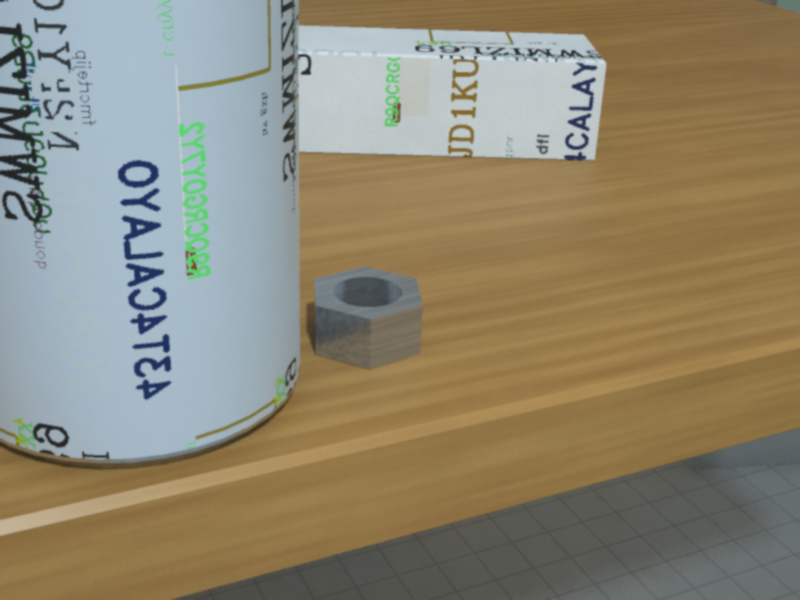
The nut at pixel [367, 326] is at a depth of 25.4 cm.
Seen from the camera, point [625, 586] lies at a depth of 141.8 cm.
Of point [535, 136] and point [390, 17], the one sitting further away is point [390, 17].
